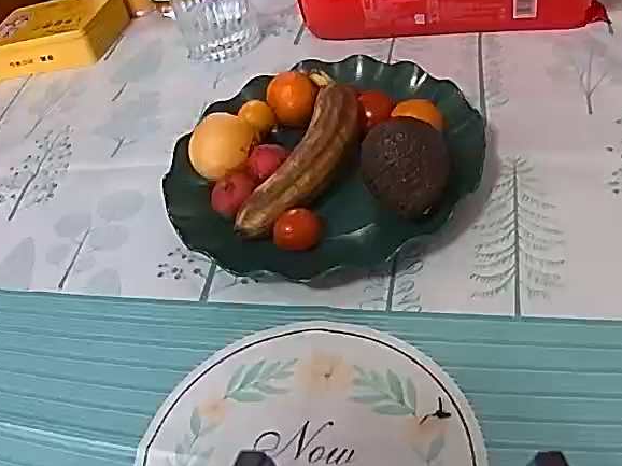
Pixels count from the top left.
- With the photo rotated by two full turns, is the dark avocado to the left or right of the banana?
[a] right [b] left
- a
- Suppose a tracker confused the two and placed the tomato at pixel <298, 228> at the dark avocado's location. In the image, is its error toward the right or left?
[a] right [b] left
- a
